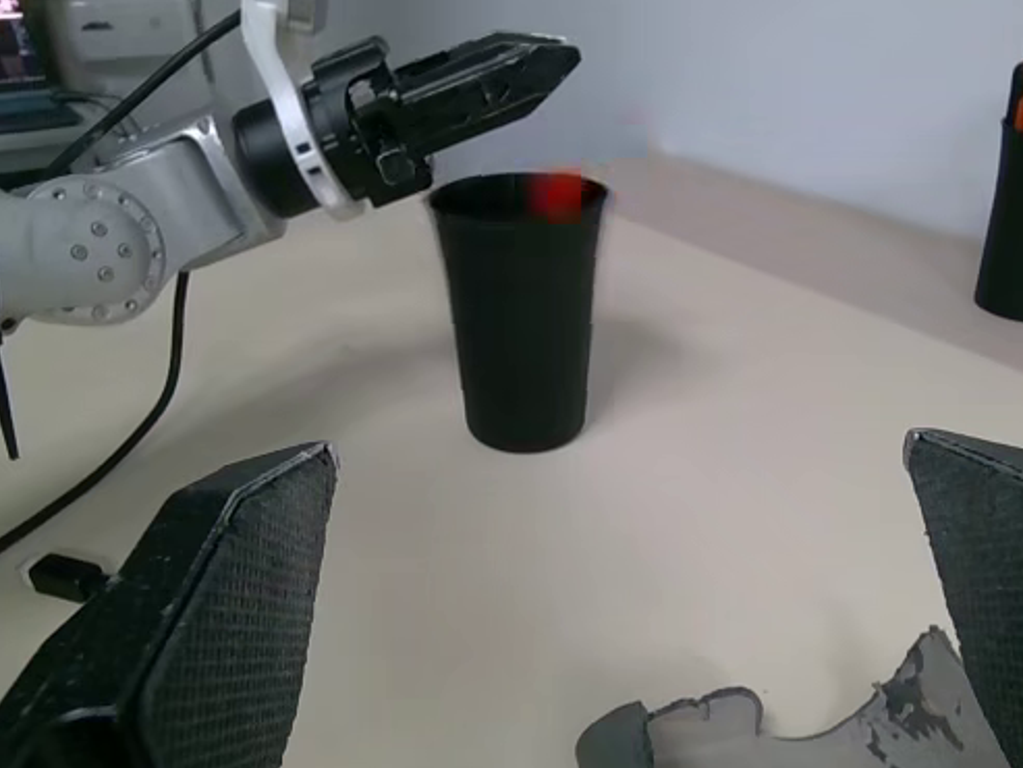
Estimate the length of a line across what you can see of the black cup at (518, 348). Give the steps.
Real size ≈ 13.0 cm
Opposite edges: (518, 175), (518, 451)
Size in the image = 451 − 175 = 276 px
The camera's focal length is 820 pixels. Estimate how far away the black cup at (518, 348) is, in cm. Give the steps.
Distance from the camera = focal length × real size ÷ size in the image = 820 × 13.0 ÷ 276 = 38.6 cm
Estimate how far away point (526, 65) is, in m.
0.34
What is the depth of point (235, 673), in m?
0.07
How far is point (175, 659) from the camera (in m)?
0.06
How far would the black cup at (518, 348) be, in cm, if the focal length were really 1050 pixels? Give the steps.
Distance from the camera = focal length × real size ÷ size in the image = 1050 × 13.0 ÷ 276 = 49.5 cm
